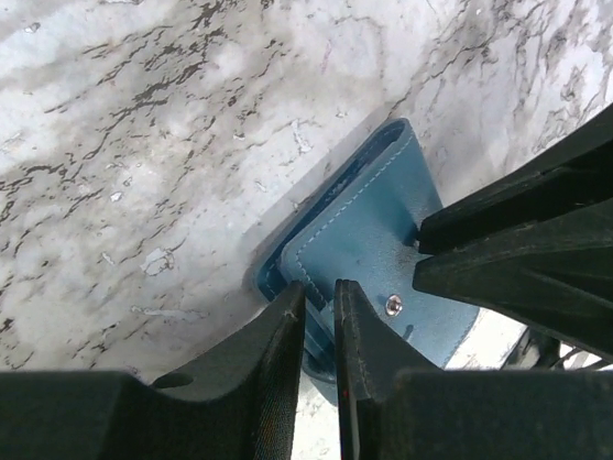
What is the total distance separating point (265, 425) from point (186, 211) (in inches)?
3.02

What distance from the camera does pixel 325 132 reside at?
161mm

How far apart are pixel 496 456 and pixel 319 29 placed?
0.144 meters

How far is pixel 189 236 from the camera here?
0.138 m

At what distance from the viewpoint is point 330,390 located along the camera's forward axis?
17.3 cm

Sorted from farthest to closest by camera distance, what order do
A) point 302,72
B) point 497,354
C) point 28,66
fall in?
point 497,354, point 302,72, point 28,66

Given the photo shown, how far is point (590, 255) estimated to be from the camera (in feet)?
0.436

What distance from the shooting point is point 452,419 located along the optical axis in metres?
0.031

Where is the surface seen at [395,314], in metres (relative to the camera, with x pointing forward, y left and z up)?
(0.176, -0.034, -0.031)

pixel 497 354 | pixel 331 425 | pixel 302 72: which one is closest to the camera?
pixel 302 72

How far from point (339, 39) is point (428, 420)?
0.146 m

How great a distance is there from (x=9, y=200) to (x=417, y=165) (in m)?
0.122

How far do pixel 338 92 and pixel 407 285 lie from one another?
2.95 inches

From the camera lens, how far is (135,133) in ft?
0.402

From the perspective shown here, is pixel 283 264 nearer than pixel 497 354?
Yes

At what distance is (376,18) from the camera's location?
0.539 ft

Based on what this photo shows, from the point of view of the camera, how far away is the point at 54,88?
0.109m

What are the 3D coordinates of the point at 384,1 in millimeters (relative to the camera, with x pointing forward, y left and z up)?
(165, -28, 80)

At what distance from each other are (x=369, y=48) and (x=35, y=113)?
0.348ft

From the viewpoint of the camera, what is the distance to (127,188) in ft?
0.408

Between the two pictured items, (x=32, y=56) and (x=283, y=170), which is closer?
(x=32, y=56)

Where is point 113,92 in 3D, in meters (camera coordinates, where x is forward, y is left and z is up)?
(0.117, 0.046, 0.033)

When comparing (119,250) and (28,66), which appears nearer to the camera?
(28,66)
